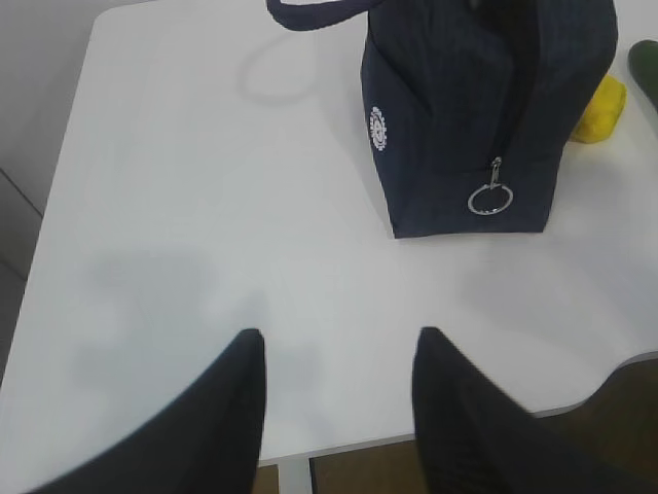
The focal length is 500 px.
71 cm: is the lunch bag at 473,103 farther than that from the camera? (yes/no)
No

Could you estimate how far point 261,314 is from the camera? Give it in centimetres. Round it. Just the number.
38

What's the depth to point 378,120? Give it in centimetres. Round it. Just the number.
40

What is the direct line distance between the lunch bag at 473,103 and point 552,79? Give it in centimetres. Round it. Just the number.
4

What depth does the camera see point 552,79 at? Give it in centimetres. Round it. Just the number.
29

How far is point 565,227 from where the picture was taken? Give it in centimetres. Round it. Just the number.
40

